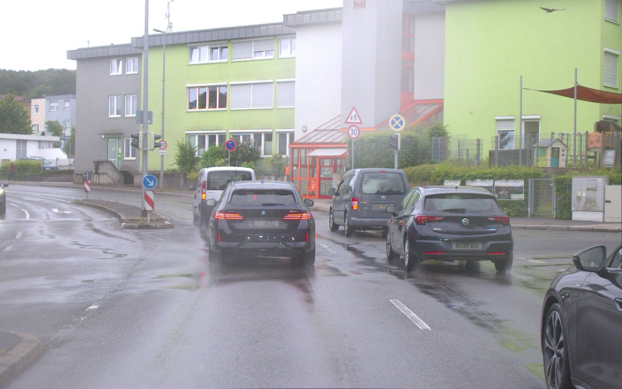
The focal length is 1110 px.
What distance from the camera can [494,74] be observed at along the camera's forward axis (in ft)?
187

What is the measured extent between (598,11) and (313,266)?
3857cm

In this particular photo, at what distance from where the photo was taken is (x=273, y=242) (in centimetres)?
1859

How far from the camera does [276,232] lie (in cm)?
1864

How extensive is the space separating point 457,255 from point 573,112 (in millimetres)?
38771

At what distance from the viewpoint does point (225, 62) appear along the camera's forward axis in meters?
75.6

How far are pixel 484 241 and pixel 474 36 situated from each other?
4156 cm

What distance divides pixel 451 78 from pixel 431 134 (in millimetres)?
11291

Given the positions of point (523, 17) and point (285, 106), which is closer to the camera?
point (523, 17)

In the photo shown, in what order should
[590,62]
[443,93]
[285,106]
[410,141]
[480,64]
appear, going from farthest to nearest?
[285,106] > [443,93] > [480,64] > [590,62] > [410,141]

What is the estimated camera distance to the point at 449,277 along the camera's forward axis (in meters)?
17.8

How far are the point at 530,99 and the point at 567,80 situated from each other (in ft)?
7.15

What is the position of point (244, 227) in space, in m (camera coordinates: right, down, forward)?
(-1.08, 0.61, 18.64)

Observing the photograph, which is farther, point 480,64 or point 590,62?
point 480,64

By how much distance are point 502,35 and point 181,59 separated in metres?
28.4

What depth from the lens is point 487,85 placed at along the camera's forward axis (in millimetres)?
57355

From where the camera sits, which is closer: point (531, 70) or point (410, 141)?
point (410, 141)

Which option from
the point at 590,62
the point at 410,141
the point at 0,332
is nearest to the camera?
the point at 0,332

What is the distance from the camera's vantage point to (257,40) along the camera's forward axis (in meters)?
73.8

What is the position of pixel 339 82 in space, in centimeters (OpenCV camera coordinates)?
(184, -642, 6641)

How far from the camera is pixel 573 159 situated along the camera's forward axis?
4422cm

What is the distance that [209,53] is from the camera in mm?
76677

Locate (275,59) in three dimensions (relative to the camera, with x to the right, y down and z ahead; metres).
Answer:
(-2.16, -8.56, 72.86)
